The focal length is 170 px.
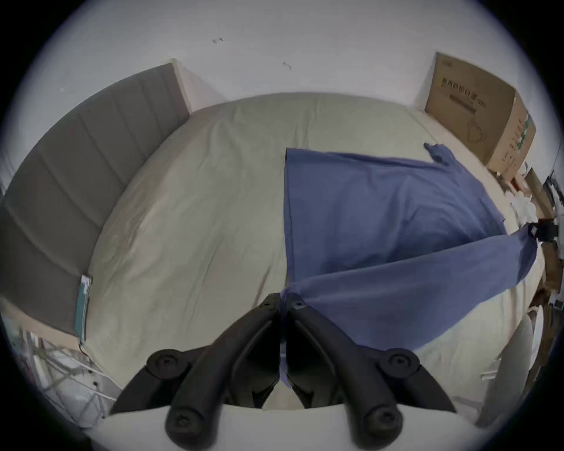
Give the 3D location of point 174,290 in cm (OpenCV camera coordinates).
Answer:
(-16.0, 9.5, 20.4)

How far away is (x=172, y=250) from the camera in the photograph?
0.793ft

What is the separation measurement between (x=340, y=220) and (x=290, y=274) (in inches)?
4.34

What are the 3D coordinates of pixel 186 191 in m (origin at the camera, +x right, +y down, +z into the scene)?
(-0.205, -0.075, 0.318)

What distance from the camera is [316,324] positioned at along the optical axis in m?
0.070

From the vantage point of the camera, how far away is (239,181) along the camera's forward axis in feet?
1.038

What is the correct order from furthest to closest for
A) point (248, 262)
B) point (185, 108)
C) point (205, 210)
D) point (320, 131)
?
point (185, 108) → point (320, 131) → point (205, 210) → point (248, 262)

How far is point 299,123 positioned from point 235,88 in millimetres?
572

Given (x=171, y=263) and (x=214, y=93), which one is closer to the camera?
(x=171, y=263)

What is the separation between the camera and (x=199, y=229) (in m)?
0.259

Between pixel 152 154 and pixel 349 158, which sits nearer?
pixel 349 158

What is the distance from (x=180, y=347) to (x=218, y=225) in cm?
19.5

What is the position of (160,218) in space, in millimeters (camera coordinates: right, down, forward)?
(-248, -16, 284)

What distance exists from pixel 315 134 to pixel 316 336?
1.524 ft

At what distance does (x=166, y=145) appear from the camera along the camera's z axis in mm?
501

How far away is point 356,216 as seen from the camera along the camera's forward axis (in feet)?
0.806

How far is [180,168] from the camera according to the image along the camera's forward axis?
374mm

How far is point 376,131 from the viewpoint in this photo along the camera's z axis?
1.385 ft

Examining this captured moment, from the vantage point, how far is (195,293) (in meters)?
0.201

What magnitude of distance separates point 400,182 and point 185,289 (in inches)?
17.08

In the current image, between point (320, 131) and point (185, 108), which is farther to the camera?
point (185, 108)

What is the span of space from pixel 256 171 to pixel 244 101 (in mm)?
656

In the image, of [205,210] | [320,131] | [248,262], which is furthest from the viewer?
[320,131]
